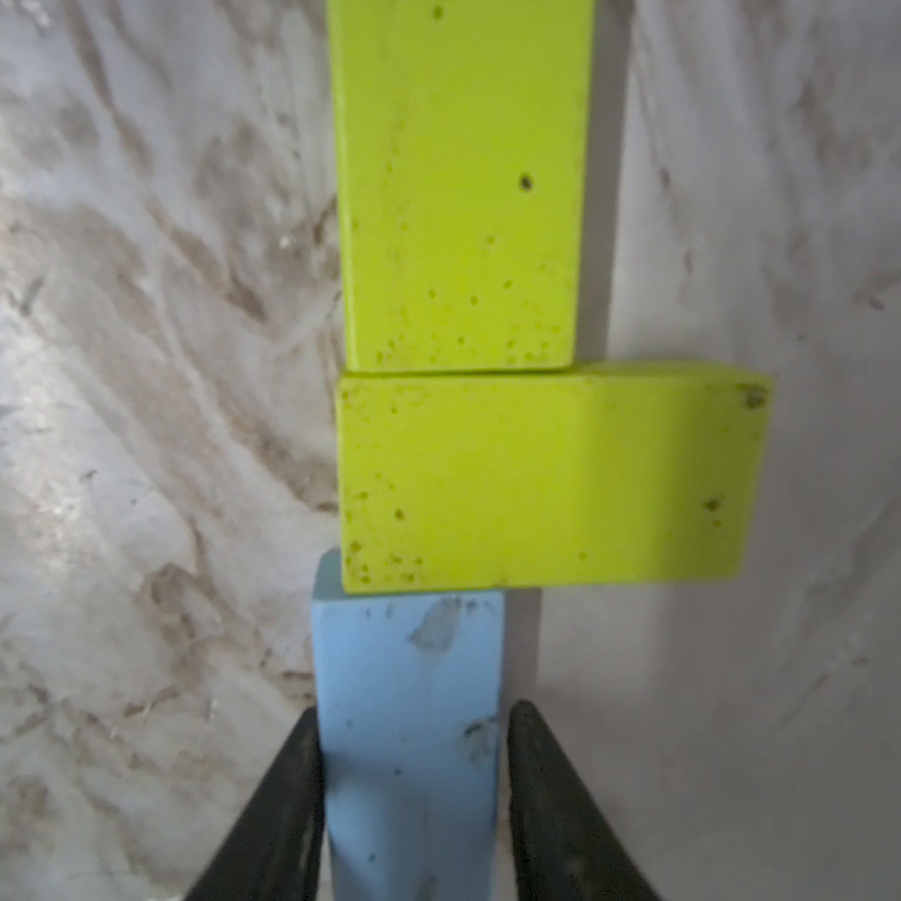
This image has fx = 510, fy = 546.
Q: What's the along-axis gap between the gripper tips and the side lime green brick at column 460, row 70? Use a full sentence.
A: Moving straight along its axis, the tool tip reaches the level of the side lime green brick at column 460, row 70 after 0.6 cm.
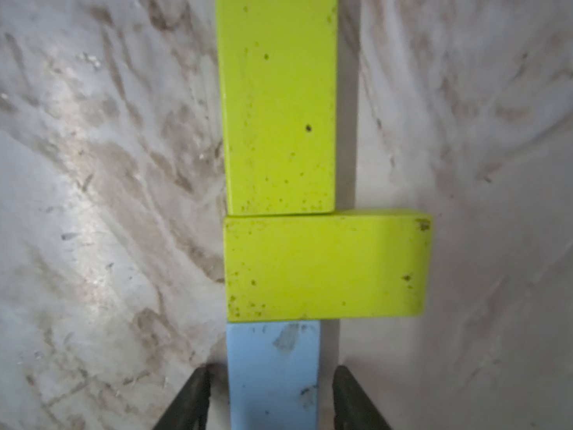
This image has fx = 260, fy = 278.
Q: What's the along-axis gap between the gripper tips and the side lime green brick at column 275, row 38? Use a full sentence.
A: Moving straight along its axis, the tool tip reaches the level of the side lime green brick at column 275, row 38 after 1.5 cm.
